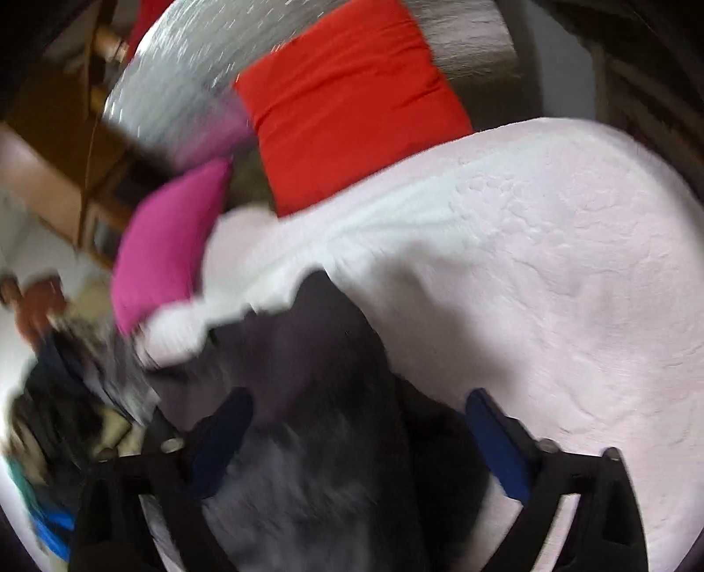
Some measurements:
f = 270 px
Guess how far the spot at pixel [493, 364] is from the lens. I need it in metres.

0.171 metres

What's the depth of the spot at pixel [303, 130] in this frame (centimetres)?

38.6 centimetres

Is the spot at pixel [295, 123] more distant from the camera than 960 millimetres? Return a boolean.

False

